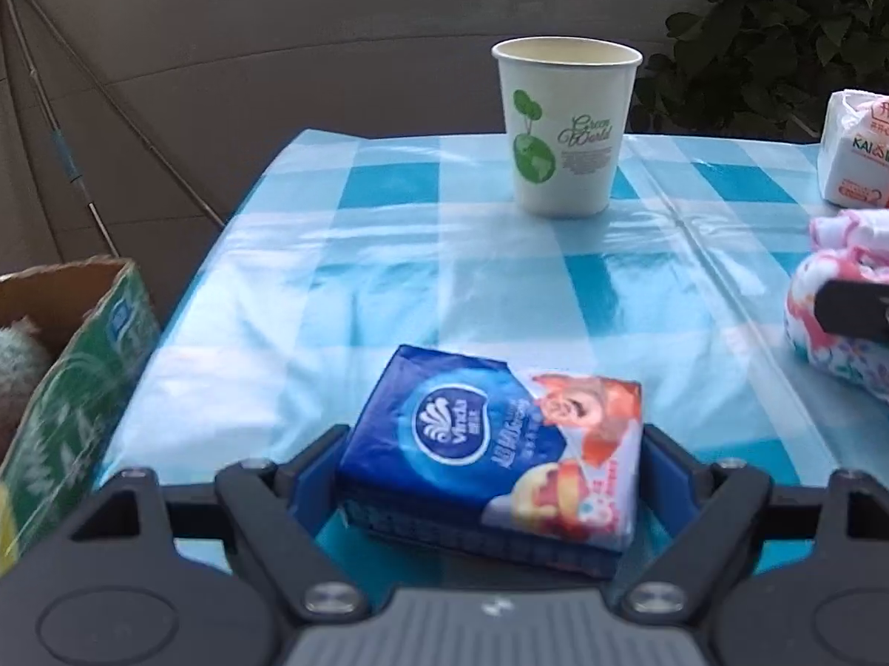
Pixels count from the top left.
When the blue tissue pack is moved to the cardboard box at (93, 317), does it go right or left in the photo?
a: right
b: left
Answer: b
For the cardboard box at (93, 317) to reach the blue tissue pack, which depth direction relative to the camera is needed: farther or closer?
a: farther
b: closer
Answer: b
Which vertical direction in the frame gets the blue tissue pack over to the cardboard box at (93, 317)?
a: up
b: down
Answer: a
